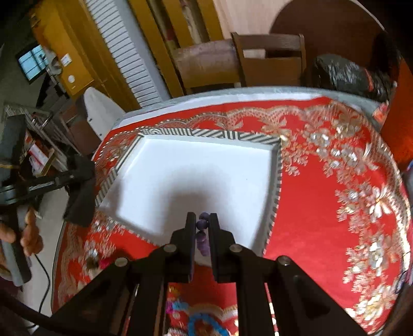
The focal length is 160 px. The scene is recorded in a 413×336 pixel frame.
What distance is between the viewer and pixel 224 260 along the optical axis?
2.95 inches

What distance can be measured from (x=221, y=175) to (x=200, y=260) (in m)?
0.143

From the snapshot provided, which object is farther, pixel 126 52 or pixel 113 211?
pixel 126 52

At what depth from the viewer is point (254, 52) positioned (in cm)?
55.8

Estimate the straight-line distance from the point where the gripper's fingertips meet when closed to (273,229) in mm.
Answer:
133

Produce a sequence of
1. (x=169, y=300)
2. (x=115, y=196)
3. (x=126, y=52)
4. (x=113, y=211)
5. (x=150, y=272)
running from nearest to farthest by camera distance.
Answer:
(x=150, y=272), (x=169, y=300), (x=113, y=211), (x=115, y=196), (x=126, y=52)

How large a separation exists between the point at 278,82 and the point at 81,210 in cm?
90.7

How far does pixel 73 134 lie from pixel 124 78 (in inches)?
20.85

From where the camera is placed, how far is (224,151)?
0.297 m

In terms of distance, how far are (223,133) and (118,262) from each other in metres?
0.270

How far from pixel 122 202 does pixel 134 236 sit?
0.083 metres

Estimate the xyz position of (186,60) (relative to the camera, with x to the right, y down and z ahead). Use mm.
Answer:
(-68, -639, 696)

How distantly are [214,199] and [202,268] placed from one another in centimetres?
10.9

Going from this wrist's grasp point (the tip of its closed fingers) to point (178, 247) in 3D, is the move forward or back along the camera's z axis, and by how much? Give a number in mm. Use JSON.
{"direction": "back", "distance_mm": 48}

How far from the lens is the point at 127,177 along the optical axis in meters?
0.335

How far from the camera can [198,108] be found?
42.3 centimetres

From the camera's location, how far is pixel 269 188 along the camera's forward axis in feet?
0.768

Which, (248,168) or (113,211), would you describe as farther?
(113,211)

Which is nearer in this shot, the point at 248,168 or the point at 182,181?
the point at 248,168

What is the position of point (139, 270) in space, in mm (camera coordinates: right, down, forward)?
(-30, 46, 65)

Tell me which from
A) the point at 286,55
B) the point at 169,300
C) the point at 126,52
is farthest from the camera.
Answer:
the point at 126,52

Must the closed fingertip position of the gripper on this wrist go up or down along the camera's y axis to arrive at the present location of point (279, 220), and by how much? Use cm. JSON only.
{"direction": "down", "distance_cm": 2.7}

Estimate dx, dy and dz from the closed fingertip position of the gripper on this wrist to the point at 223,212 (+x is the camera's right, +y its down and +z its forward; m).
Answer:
(0.035, 0.017, 0.105)

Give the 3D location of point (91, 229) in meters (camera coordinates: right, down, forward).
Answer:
(-0.246, 0.119, 0.284)

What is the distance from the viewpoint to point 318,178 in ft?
0.712

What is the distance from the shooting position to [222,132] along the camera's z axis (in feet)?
0.943

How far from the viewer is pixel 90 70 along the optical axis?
0.665 meters
